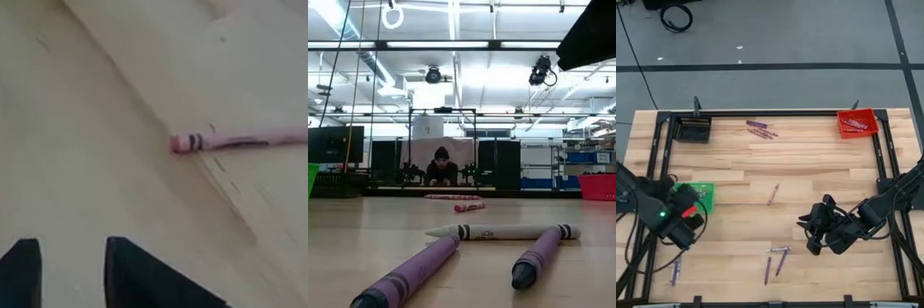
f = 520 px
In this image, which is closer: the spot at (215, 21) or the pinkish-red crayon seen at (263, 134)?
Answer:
pinkish-red crayon seen at (263, 134)
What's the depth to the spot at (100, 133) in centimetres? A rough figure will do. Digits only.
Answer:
30
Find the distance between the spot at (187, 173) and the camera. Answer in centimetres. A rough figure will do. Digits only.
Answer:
29
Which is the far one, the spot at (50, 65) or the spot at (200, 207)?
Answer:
spot at (50, 65)
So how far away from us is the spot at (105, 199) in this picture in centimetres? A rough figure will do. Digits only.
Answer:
28
